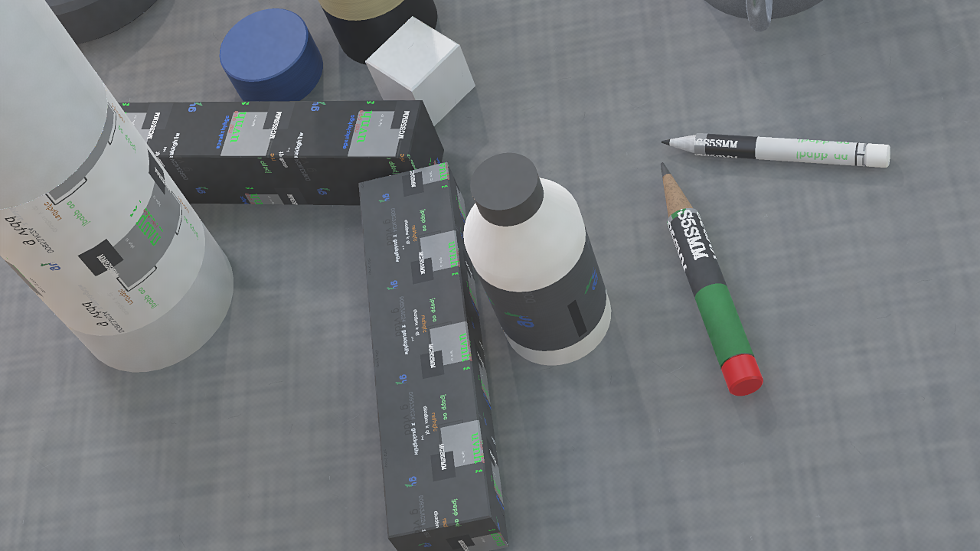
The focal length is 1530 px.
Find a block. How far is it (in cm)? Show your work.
Location: (421, 69)
Edges: (388, 39), (454, 106)
Size in pixels = √((454 - 388)² + (106 - 39)²) = 94 px
Physical size ≈ 5.1 cm
Distance = focal length × physical size / size in pixels = 1530 × 5.1 / 94 = 83.0 cm
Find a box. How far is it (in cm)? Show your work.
Location: (285, 147)
Edges: (280, 101), (281, 203)
Size in pixels = √((281 - 280)² + (203 - 101)²) = 102 px
Physical size ≈ 5.7 cm
Distance = focal length × physical size / size in pixels = 1530 × 5.7 / 102 = 85.5 cm
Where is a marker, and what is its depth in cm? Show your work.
Location: (785, 149)
Edges: (661, 142), (890, 156)
Size in pixels = √((890 - 661)² + (156 - 142)²) = 229 px
Physical size ≈ 11.5 cm
Distance = focal length × physical size / size in pixels = 1530 × 11.5 / 229 = 76.8 cm
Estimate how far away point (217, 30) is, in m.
0.919
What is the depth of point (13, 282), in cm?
85.4
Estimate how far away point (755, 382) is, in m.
0.705
